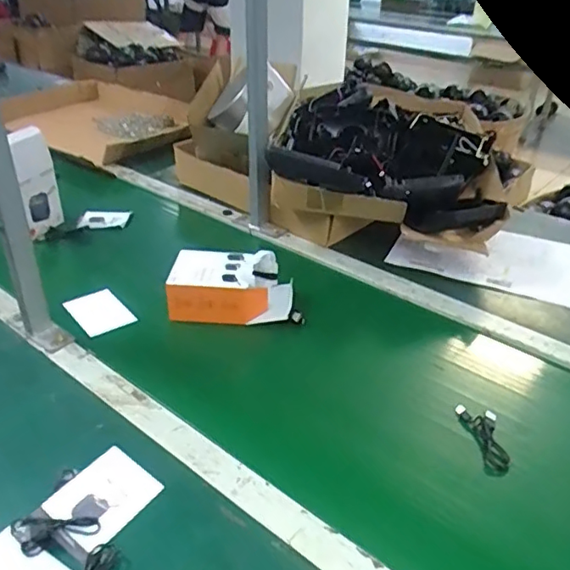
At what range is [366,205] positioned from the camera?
2.865 feet

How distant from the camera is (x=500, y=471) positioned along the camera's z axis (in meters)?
0.59

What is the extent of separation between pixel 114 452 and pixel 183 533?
0.12 meters

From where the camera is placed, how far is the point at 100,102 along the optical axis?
1.57m

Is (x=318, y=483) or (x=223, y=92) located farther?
(x=223, y=92)

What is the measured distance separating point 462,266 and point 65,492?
26.20 inches

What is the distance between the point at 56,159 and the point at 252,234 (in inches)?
19.41

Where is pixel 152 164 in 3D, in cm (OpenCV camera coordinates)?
(-30.1, -27.2, 128.2)

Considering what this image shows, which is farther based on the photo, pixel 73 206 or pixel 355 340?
pixel 73 206

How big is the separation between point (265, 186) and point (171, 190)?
0.846 feet

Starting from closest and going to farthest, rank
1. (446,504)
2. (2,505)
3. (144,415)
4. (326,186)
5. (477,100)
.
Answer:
(2,505) → (144,415) → (446,504) → (326,186) → (477,100)

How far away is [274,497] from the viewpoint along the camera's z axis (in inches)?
21.79

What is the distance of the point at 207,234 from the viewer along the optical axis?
1.06 meters

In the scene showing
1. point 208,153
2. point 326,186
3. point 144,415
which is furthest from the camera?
point 208,153

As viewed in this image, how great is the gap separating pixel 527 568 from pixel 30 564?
0.61m

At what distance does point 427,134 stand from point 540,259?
29.7cm

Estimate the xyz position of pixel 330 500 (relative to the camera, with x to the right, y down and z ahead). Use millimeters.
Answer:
(65, 308, 806)

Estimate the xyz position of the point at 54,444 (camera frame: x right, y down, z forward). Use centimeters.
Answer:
(-24.1, 16.6, 59.2)

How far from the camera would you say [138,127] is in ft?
4.61

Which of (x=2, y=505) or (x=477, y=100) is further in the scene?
(x=477, y=100)

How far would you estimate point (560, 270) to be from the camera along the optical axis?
92.1cm

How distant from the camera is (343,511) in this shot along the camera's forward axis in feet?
2.63

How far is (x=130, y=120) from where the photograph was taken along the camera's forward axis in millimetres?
1376
